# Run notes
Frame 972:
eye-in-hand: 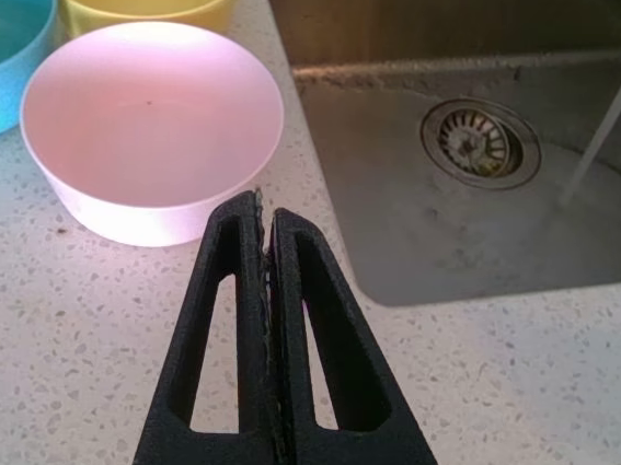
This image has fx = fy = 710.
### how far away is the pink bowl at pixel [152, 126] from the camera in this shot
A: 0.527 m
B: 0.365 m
B

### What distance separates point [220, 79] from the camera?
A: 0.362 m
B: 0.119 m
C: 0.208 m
A

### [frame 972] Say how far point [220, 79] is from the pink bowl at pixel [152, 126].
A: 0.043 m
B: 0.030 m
A

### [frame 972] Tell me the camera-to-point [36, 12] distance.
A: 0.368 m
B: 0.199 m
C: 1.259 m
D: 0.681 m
A

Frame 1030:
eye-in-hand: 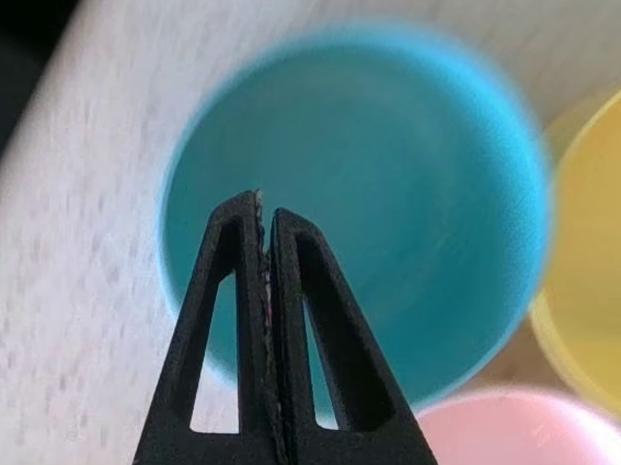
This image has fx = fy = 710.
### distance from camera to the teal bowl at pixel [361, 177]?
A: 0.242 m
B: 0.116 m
A

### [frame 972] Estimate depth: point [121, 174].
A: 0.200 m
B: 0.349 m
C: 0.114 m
B

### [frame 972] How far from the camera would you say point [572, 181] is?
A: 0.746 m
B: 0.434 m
A

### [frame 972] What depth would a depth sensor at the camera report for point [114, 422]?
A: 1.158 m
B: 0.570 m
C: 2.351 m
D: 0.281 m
D

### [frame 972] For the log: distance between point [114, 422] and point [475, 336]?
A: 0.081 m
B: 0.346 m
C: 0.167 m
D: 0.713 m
C

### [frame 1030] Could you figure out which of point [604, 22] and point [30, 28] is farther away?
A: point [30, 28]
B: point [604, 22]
B

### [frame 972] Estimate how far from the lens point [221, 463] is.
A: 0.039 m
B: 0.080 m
B

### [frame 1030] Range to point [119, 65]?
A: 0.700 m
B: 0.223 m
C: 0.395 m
B

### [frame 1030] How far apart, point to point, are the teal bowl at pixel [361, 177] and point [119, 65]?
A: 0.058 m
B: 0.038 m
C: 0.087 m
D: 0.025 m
C

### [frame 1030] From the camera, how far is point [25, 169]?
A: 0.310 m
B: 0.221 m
B

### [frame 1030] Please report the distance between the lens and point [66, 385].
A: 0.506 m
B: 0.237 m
B

